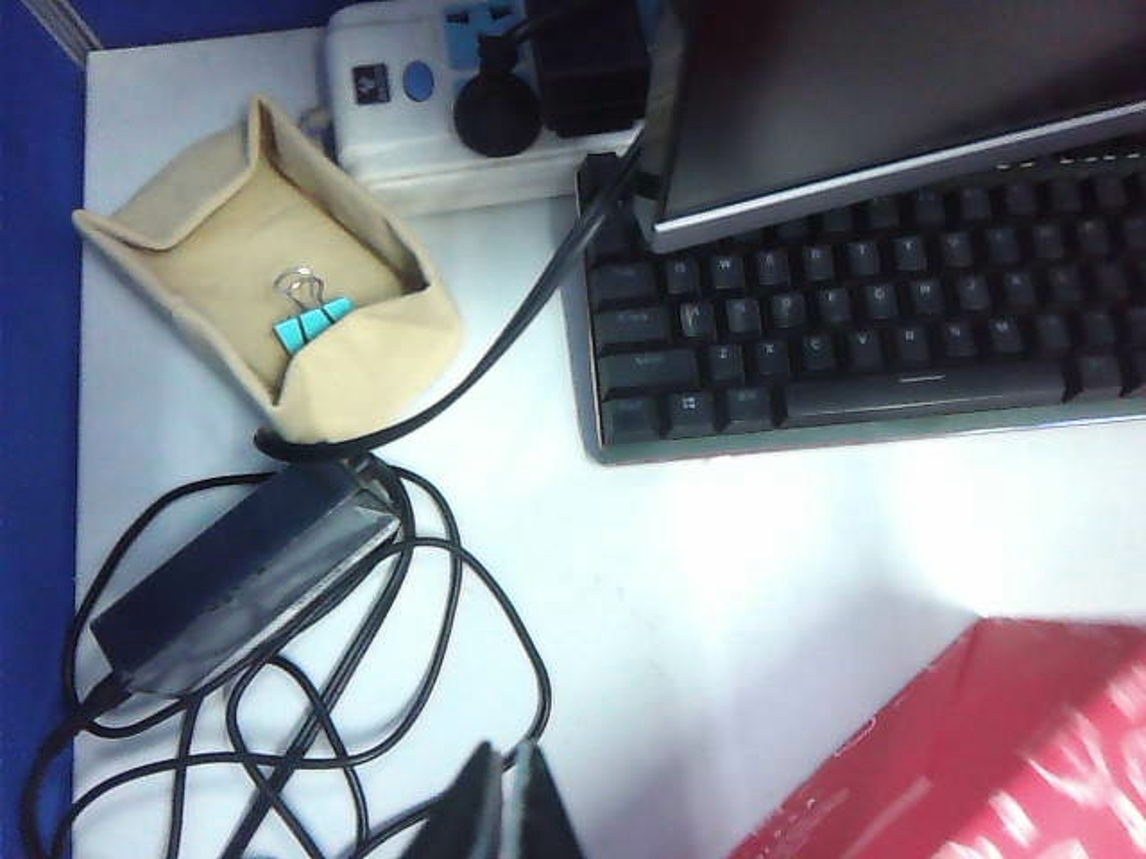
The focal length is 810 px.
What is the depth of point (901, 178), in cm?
23.6
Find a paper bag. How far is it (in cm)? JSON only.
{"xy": [985, 754], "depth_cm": 24.0}
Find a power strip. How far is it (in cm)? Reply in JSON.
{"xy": [450, 92], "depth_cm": 36.4}
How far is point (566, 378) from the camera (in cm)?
36.7
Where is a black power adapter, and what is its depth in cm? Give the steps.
Pixel: (242, 573)
Edges: (199, 535), (271, 622)
Span in pixels = sqrt((271 - 199)^2 + (622 - 535)^2) = 113 px
Actual span: about 4.4 cm
Distance from the camera = focal length * actual span / span in pixels = 810 * 4.4 / 113 = 31.5 cm
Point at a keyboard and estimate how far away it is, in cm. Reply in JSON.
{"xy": [860, 323], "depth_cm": 33.8}
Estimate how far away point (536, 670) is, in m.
0.335
